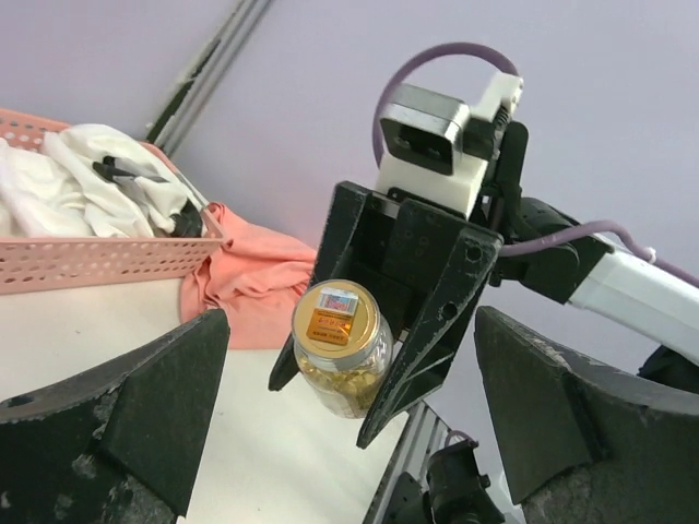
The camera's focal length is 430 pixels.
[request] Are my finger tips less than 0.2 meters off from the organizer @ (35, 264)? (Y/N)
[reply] N
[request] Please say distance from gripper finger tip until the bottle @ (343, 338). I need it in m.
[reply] My estimate: 0.037 meters.
